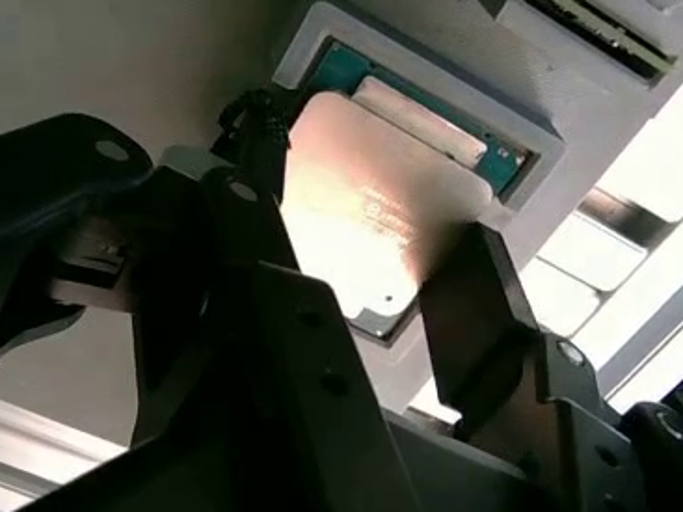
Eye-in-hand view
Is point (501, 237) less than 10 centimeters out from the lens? no
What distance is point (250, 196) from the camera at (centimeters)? 11.9 centimeters
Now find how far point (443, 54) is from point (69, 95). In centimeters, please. 7.7 centimeters
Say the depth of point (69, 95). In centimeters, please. 15.0 centimeters
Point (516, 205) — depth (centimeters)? 15.2 centimeters
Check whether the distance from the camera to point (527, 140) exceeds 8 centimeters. yes
